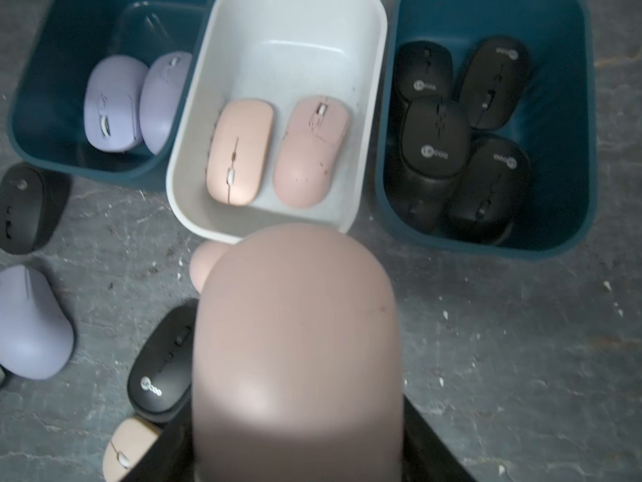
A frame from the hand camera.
Would you say the white box seen at <297, 45> sits under 12 cm away from the camera?
no
Depth of the black-mouse box seen at <564, 125> from the viewer? Answer in cm.
about 24.8 cm
Pixel <421, 407> is how far from the black-mouse box seen at <564, 125>? Answer in cm.
about 26.1 cm
Depth estimate for pixel <499, 24>, please. Answer in cm.
about 28.7 cm
Estimate the camera's range to pixel <464, 300>. Answer in cm.
about 27.1 cm
What is the depth value of pixel <271, 167>? Answer in cm.
about 27.2 cm
